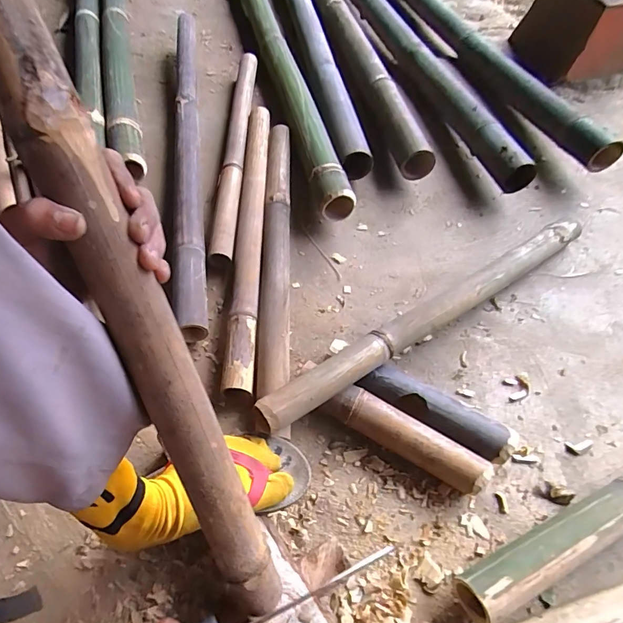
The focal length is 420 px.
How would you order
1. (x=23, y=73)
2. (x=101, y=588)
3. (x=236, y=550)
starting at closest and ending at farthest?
(x=23, y=73) < (x=236, y=550) < (x=101, y=588)

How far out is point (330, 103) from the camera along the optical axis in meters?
1.02

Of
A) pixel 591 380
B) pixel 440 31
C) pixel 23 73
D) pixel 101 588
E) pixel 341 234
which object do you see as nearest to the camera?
pixel 23 73

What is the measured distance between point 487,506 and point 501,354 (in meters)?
0.24

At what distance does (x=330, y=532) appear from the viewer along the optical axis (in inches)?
20.97

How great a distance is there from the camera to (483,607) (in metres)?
0.46

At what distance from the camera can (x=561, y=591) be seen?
51.9 cm

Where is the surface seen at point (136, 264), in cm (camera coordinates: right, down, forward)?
(-11.7, -3.1, 26.9)

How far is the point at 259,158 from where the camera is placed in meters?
0.85

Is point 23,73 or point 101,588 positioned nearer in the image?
point 23,73

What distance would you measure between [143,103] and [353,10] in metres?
0.73

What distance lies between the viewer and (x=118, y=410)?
11.26 inches

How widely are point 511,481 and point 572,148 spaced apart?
0.66 meters

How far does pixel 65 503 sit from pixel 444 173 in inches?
35.38

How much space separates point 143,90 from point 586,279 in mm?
1085

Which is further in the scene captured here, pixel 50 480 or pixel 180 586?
pixel 180 586

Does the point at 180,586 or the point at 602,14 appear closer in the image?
the point at 180,586

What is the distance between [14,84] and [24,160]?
0.04 m

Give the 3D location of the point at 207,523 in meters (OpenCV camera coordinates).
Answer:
(-0.089, 0.179, 0.337)

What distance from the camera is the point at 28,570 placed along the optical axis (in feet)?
1.49

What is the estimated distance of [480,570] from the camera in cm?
48.5

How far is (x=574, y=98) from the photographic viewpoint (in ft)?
3.34

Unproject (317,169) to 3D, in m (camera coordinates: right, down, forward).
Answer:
(0.005, -0.256, 0.781)
